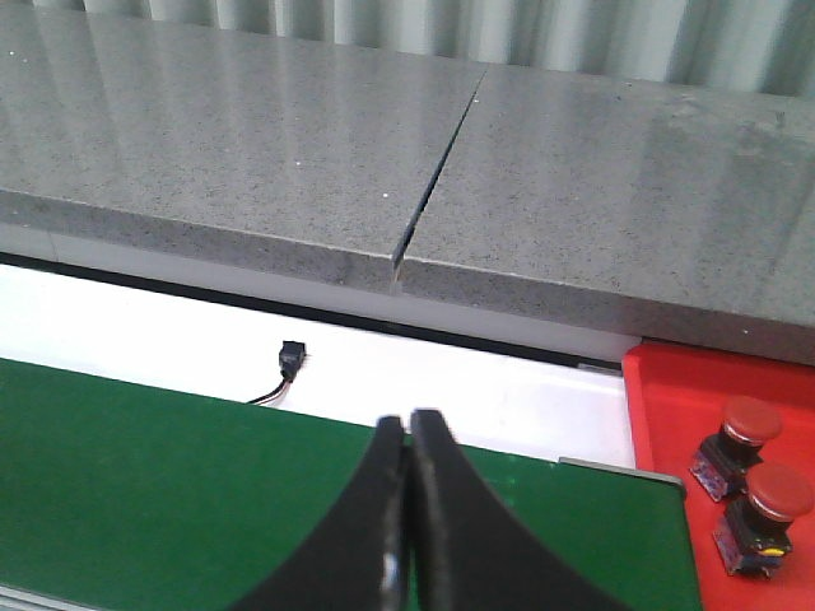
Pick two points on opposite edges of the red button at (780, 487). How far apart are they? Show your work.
Real size ≈ 3.4 cm
Endpoints: (780, 465), (780, 521)
Size in pixels = 521 − 465 = 56 px
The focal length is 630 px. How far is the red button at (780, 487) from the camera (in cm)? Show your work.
Depth = focal length × real size ÷ size in pixels = 630 × 3.4 ÷ 56 = 38.2 cm
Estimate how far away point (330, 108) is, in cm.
81.2
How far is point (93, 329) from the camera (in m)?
0.59
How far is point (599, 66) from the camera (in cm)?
101.3
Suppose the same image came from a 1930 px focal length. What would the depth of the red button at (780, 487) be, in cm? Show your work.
Depth = focal length × real size ÷ size in pixels = 1930 × 3.4 ÷ 56 = 117.2 cm
